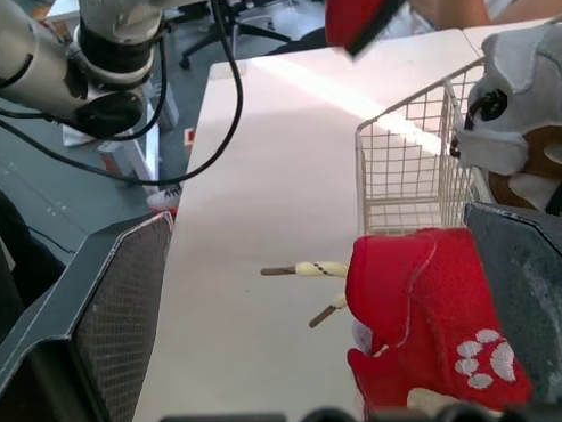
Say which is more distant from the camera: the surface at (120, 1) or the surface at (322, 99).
The surface at (322, 99).

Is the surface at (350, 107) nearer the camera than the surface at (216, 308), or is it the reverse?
The surface at (216, 308).

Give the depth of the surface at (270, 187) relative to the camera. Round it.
Roughly 47 centimetres.

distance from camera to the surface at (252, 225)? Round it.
Roughly 43 centimetres.

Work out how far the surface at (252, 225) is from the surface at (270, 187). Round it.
Roughly 5 centimetres.

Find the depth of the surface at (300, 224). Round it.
Roughly 42 centimetres.

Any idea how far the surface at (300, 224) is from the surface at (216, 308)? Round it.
Roughly 11 centimetres.

